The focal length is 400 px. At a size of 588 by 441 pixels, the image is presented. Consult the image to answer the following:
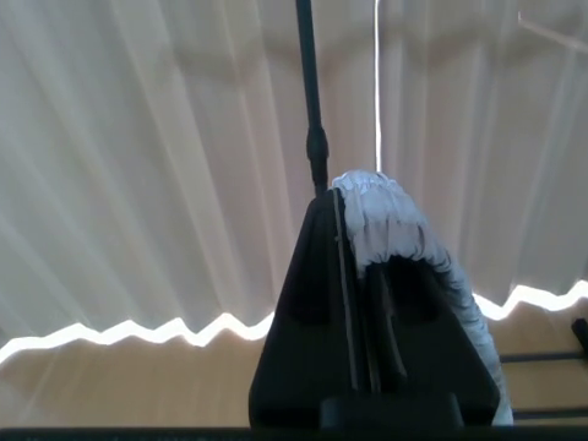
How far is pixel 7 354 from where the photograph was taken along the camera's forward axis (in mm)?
1407

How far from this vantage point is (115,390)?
1247 mm

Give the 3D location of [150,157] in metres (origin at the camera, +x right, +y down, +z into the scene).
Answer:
(-0.333, -0.148, 0.956)

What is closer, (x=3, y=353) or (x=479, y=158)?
(x=479, y=158)

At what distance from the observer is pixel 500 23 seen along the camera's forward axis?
2.422ft

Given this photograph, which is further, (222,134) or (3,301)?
(3,301)

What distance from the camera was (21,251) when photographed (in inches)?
44.92

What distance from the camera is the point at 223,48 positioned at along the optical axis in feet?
2.603

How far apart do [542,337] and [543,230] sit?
34.5cm

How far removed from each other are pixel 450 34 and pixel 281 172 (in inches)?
17.84

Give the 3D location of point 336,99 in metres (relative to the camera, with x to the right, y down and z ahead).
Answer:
(0.092, -0.258, 0.851)

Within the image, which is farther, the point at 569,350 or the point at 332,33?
the point at 569,350

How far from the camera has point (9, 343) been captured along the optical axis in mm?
1420

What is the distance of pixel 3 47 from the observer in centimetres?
80.2

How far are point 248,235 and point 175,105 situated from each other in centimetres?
38.8

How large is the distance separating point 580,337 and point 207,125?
119.6 cm

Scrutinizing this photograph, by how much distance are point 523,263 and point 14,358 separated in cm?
166.5

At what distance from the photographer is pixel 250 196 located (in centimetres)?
101.3

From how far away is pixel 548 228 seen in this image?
3.422 feet

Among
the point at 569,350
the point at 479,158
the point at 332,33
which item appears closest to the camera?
the point at 332,33

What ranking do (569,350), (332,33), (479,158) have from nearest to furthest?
(332,33) → (479,158) → (569,350)

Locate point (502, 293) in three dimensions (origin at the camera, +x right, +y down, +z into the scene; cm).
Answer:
(64.7, 22.5, 119.6)

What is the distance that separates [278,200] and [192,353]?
0.632m
